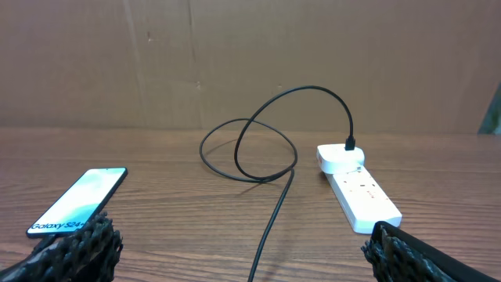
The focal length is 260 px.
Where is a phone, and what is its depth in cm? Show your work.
Position in the image: (84, 199)
Edge pixels: (49, 234), (116, 167)
Size in pixels = sqrt((116 - 49)^2 + (234 - 167)^2) = 95 px
Actual size: about 15.3 cm
Depth = focal length * actual size / size in pixels = 260 * 15.3 / 95 = 41.9 cm
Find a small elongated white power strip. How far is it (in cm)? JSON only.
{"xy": [368, 206], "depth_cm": 33.8}
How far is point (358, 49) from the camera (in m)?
0.54
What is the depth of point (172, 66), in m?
0.59
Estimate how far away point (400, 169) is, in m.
0.46
